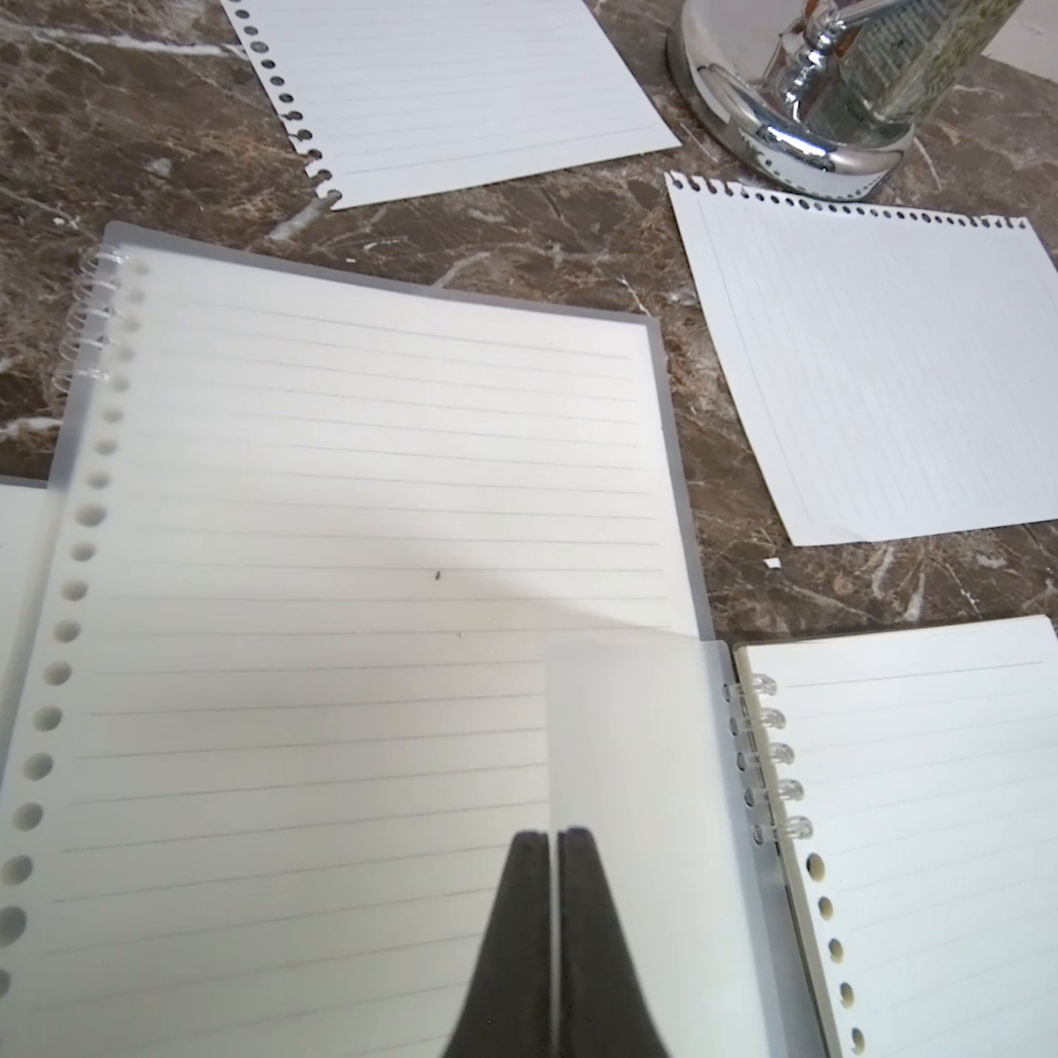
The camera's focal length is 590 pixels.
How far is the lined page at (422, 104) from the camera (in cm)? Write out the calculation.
Physical size ~ 17.7 cm
Opposite edges: (273, 104), (651, 104)
Size in the image = 651 - 273 = 378 px
Distance = focal length * physical size / size in the image = 590 * 17.7 / 378 = 27.6 cm
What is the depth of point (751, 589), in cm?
21.0
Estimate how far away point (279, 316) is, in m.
0.191
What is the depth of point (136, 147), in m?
0.207
